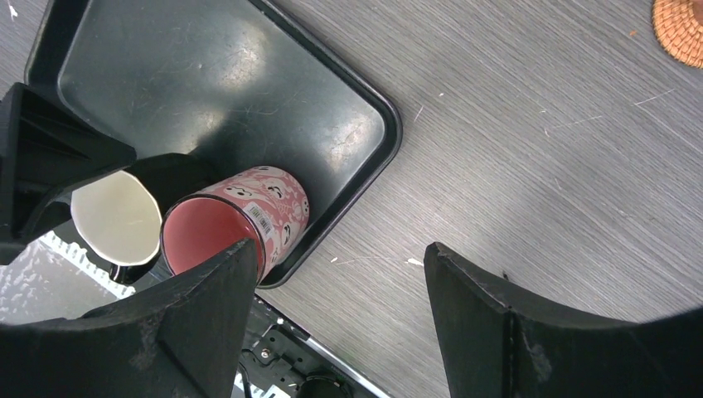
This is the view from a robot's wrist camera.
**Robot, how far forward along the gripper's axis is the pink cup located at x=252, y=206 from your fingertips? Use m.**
about 0.084 m

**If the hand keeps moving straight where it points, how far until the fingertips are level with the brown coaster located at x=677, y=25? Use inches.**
about 7.4 in

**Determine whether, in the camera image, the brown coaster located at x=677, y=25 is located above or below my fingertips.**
above

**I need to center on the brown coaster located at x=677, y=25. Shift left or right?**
right

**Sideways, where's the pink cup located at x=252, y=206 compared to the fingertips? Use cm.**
left: 6.6 cm

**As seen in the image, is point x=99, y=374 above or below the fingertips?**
below

